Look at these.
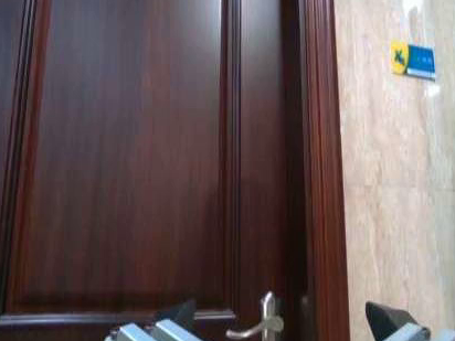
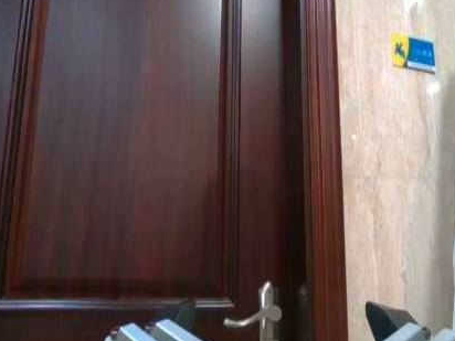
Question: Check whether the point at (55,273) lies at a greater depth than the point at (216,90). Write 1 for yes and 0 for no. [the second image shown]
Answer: 0

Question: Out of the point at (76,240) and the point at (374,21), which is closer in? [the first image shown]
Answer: point at (76,240)

